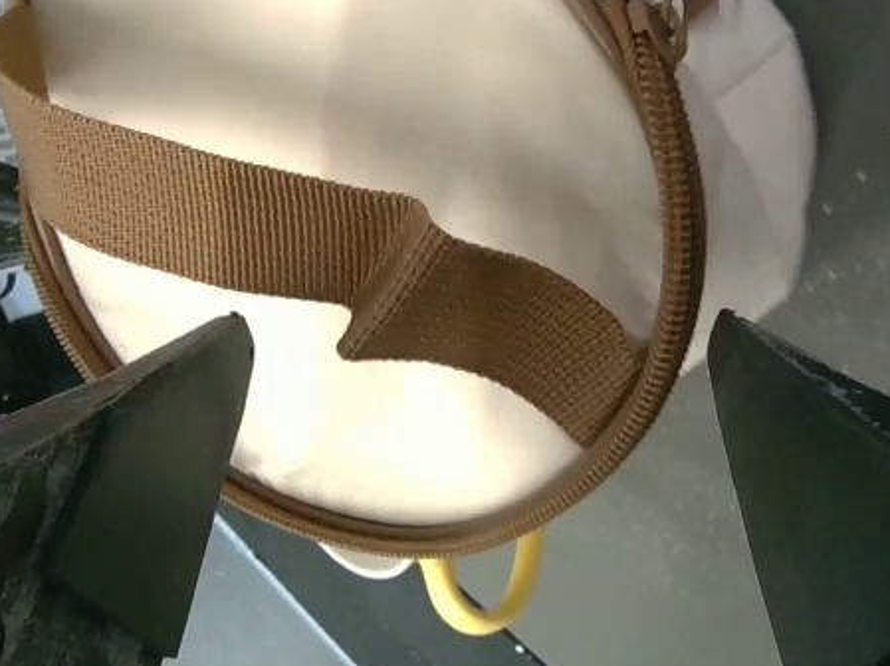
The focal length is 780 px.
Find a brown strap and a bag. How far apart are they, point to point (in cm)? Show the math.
Brown strap: pixel (153, 201), depth: about 13.3 cm
Bag: pixel (369, 92), depth: about 14.4 cm
Offset across the image: about 4.1 cm
Depth offset = 14.4 - 13.3 = 1.1 cm
Straight-line distance = sqrt(offset across the image^2 + depth offset^2) = sqrt(4.1^2 + 1.1^2) = 4.2 cm
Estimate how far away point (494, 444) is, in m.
0.158
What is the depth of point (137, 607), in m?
0.103
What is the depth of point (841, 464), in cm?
9.5
